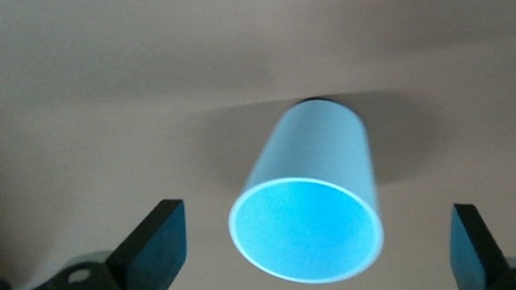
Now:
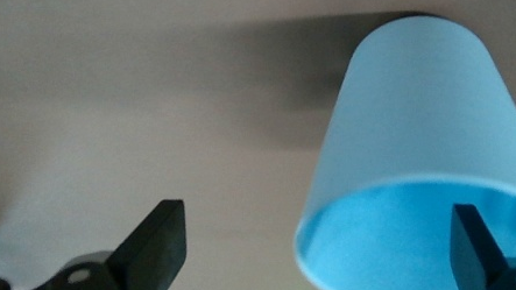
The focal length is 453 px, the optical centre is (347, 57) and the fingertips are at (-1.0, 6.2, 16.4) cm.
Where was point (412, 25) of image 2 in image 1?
[313, 104]
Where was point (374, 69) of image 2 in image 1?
[284, 131]
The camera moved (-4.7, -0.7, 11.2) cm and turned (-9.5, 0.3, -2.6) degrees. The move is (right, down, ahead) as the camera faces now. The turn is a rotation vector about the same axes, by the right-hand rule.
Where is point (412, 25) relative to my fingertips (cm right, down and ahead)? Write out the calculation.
Match in image 1: (313, 104)
Lens distortion: small
Without the rotation = (313, 104) rotated by (9.5, -0.3, 2.6) degrees = (310, 27)
Shift in x = 310 - 412 = -102 px
Pixels from centre = 310 - 347 = -37 px
Depth = (focal length × move right - pixels from centre × move ahead) / shift = (453 × (-4.7) - (-37) × 11.2) / (-102) = (-2129.1 - (-414.4)) / (-102) = -1714.7 / (-102) = 16.8 cm
Right of the camera = (x - centre x) × depth / focal length = (412 - 347) × 16.8 / 453 = 2.4 cm
Down from the camera = (y - centre y) × depth / focal length = (25 - 57) × 16.8 / 453 = -1.2 cm
Offset = (right, down, depth) - fingertips = (2.4, -1.2, 16.8) - (-1.0, 6.2, 16.4) = (3.4, -7.4, 0.4) cm
If I closed now, would that point be between the fingertips? no
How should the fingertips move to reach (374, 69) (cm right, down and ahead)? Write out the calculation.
Match in image 1: (284, 131)
Lens distortion: small
Without the rotation = (284, 131) rotated by (9.5, -0.3, 2.6) degrees = (281, 52)
Shift in x = 281 - 374 = -93 px
Pixels from centre = 281 - 347 = -66 px
Depth = (focal length × move right - pixels from centre × move ahead) / shift = (453 × (-4.7) - (-66) × 11.2) / (-93) = (-2129.1 - (-739.2)) / (-93) = -1389.9 / (-93) = 14.9 cm
Right of the camera = (x - centre x) × depth / focal length = (374 - 347) × 14.9 / 453 = 0.9 cm
Down from the camera = (y - centre y) × depth / focal length = (69 - 57) × 14.9 / 453 = 0.4 cm
Offset = (right, down, depth) - fingertips = (0.9, 0.4, 14.9) - (-1.0, 6.2, 16.4) = (1.9, -5.8, -1.5) cm
If I closed now, would that point be between the fingertips? no
